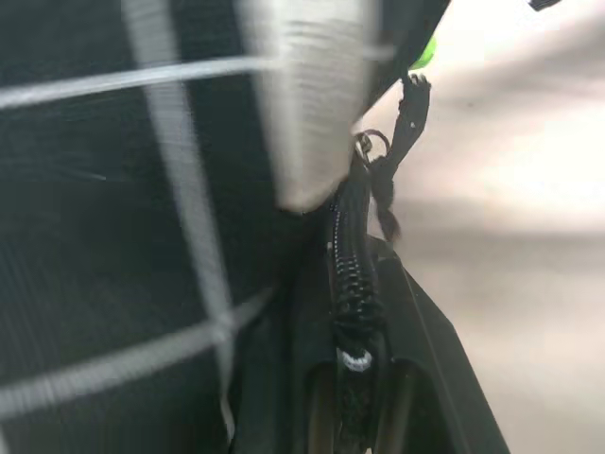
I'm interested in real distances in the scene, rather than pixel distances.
est. distance pixel 557,331 to pixel 130,320 - 12.8cm
pixel 421,175 distance from lens - 20.4cm
pixel 372,293 depth from viewpoint - 6.4cm
pixel 130,320 depth - 6.2cm
distant one of pixel 203,46, pixel 592,410 - Pixel 592,410
more distant of pixel 557,331 / pixel 484,103 - Pixel 484,103
pixel 421,175 / pixel 203,46 distance - 16.5cm
